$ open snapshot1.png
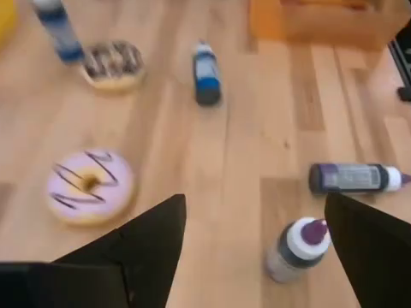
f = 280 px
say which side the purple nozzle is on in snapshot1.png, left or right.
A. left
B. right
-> B. right
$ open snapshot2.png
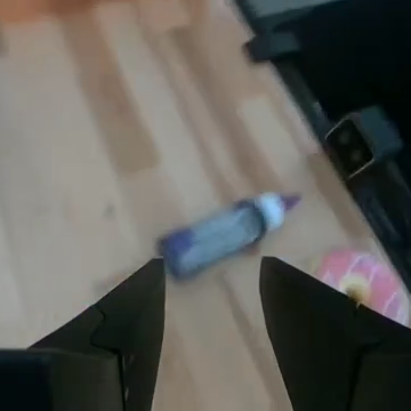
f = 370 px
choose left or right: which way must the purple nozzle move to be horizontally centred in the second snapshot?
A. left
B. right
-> A. left
